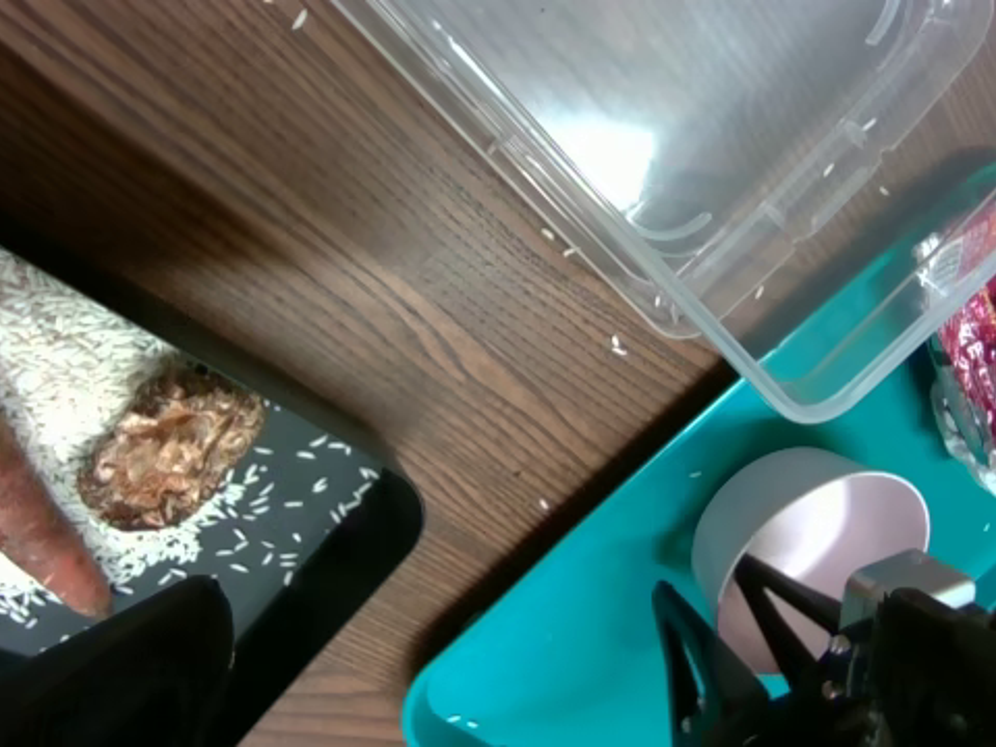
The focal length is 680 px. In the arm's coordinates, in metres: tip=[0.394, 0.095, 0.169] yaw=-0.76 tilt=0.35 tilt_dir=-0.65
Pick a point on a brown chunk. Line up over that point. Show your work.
Brown chunk: pixel (181, 438)
Spot straight below the gripper: (390, 282)
Offset right in the image ≈ -0.073 m
Offset up in the image ≈ -0.039 m
Image right, in the arm's axes = (cos(yaw), sin(yaw)) = (cos(-0.76), sin(-0.76)) = (0.725, -0.689)
Image up, in the arm's axes = (-sin(yaw), cos(yaw)) = (0.689, 0.725)
Move = offset right × image right + offset up × image up = -0.073 × (0.725, -0.689) + (-0.039) × (0.689, 0.725) = (-0.080, 0.022) m
New position = tip + move = (0.394, 0.095) + (-0.080, 0.022) = (0.314, 0.117) m
Distance to move = √((-0.080)² + 0.022²) = 0.083 m
Lined up already (within 0.02 m)? 0.083 ≥ 0.02, so no
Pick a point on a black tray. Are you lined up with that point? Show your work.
Black tray: pixel (291, 619)
Spot straight below the gripper: (390, 282)
Offset right in the image ≈ -0.053 m
Offset up in the image ≈ -0.134 m
Image right, in the arm's axes = (cos(yaw), sin(yaw)) = (cos(-0.76), sin(-0.76)) = (0.725, -0.689)
Image up, in the arm's axes = (-sin(yaw), cos(yaw)) = (0.689, 0.725)
Move = offset right × image right + offset up × image up = -0.053 × (0.725, -0.689) + (-0.134) × (0.689, 0.725) = (-0.131, -0.061) m
New position = tip + move = (0.394, 0.095) + (-0.131, -0.061) = (0.263, 0.034) m
Distance to move = √((-0.131)² + (-0.061)²) = 0.145 m
Lined up (within 0.02 m)? 0.145 ≥ 0.02, so no
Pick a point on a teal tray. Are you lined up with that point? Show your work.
Teal tray: pixel (548, 677)
Spot straight below the gripper: (390, 282)
Offset right in the image ≈ 0.064 m
Offset up in the image ≈ -0.221 m
Image right, in the arm's axes = (cos(yaw), sin(yaw)) = (cos(-0.76), sin(-0.76)) = (0.725, -0.689)
Image up, in the arm's axes = (-sin(yaw), cos(yaw)) = (0.689, 0.725)
Move = offset right × image right + offset up × image up = 0.064 × (0.725, -0.689) + (-0.221) × (0.689, 0.725) = (-0.106, -0.204) m
New position = tip + move = (0.394, 0.095) + (-0.106, -0.204) = (0.288, -0.109) m
Distance to move = √((-0.106)² + (-0.204)²) = 0.230 m
Lined up (within 0.02 m)? 0.230 ≥ 0.02, so no
